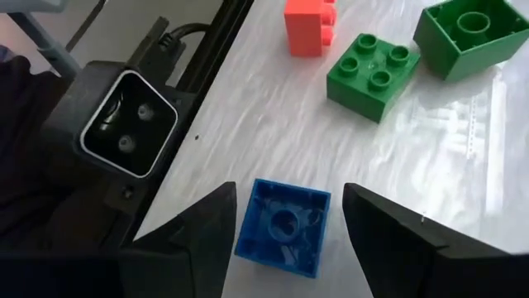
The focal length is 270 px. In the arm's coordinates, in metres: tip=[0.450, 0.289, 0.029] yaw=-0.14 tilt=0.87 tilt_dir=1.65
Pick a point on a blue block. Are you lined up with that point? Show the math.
Blue block: at (282, 227)
Going straight down, the gripper lands at: (290, 194)
Error right in the picture ~ -0.004 m
Error up in the picture ~ -0.013 m
Picture right, in the arm's axes = (cos(yaw), sin(yaw)) = (cos(-0.14), sin(-0.14)) = (0.990, -0.140)
Picture up, in the arm's axes = (-sin(yaw), cos(yaw)) = (0.140, 0.990)
Move = error right * picture right + error up * picture up = -0.004 * (0.990, -0.140) + (-0.013) * (0.140, 0.990) = (-0.006, -0.012) m
Goal = tip + move = (0.450, 0.289) + (-0.006, -0.012) = (0.444, 0.277) m
Length of the move = sqrt((-0.006)**2 + (-0.012)**2) = 0.013 m
Lined up (within 0.02 m)? 0.013 < 0.02, so yes
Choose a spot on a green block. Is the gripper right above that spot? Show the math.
Green block: at (369, 74)
Going straight down, the gripper lands at: (290, 194)
Error right in the picture ~ 0.041 m
Error up in the picture ~ 0.055 m
Picture right, in the arm's axes = (cos(yaw), sin(yaw)) = (cos(-0.14), sin(-0.14)) = (0.990, -0.140)
Picture up, in the arm's axes = (-sin(yaw), cos(yaw)) = (0.140, 0.990)
Move = error right * picture right + error up * picture up = 0.041 * (0.990, -0.140) + 0.055 * (0.140, 0.990) = (0.048, 0.049) m
Goal = tip + move = (0.450, 0.289) + (0.048, 0.049) = (0.498, 0.338) m
Length of the move = sqrt(0.048**2 + 0.049**2) = 0.069 m
Lined up (within 0.02 m)? 0.069 >= 0.02, so no
